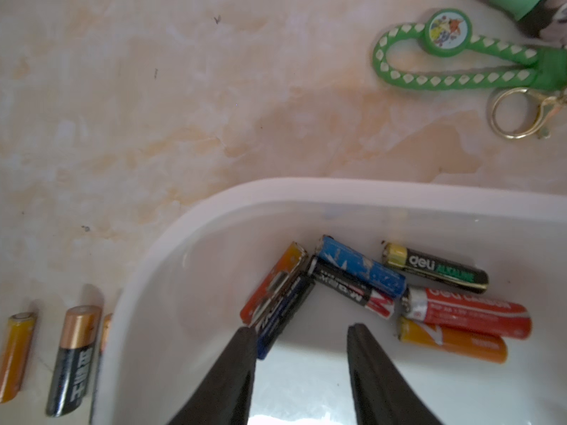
distance camera point (132, 232)
A. 5.7 inches
B. 24.6 inches
C. 11.8 inches
D. 2.7 inches
Answer: A
I need the actual distance from point (327, 311) to the green keychain at (453, 79), not the on-screen one.
A. 5.0 inches
B. 3.3 inches
C. 1.4 inches
D. 2.2 inches
Answer: A
what depth is the green keychain at (453, 79) at
A. 4.5 inches
B. 8.0 inches
Answer: A
Work out how far point (248, 144) is from the camera's viewpoint.
A. 2.5 inches
B. 5.4 inches
C. 1.2 inches
Answer: B
Point (409, 358) is how far from point (132, 232)?
A. 13.4 inches
B. 6.4 inches
Answer: B
